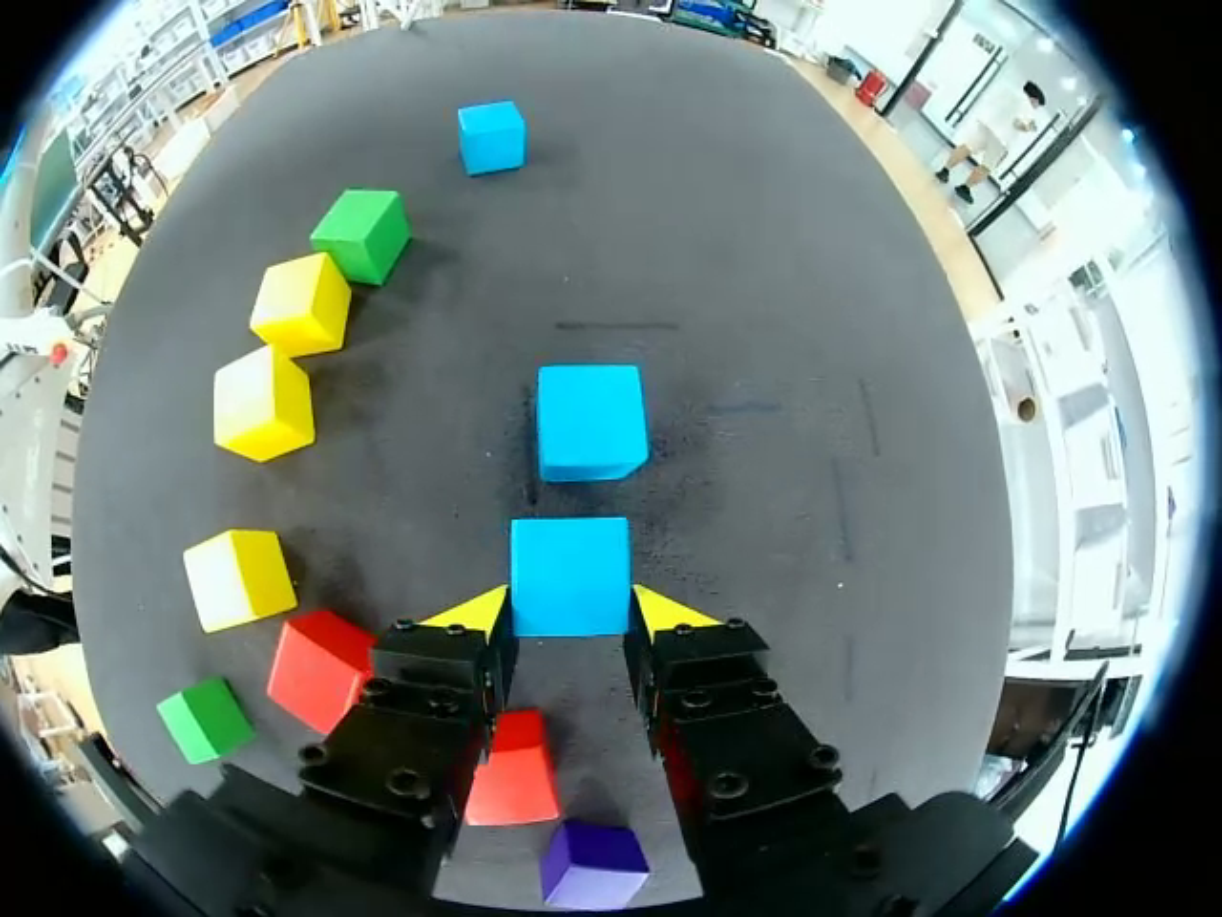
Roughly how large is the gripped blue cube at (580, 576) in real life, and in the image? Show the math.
Physical size ≈ 2.9 cm
Endpoints: (510, 576), (629, 576)
Size in pixels = 629 - 510 = 119 px
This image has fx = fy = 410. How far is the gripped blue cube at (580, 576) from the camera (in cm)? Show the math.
Distance from the camera = focal length · physical size / size in pixels = 410 · 2.9 / 119 = 10.0 cm
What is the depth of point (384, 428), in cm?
13.5
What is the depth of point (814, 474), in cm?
15.0
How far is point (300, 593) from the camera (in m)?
0.116
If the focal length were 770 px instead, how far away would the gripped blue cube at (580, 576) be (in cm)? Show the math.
Distance from the camera = focal length · physical size / size in pixels = 770 · 2.9 / 119 = 18.8 cm
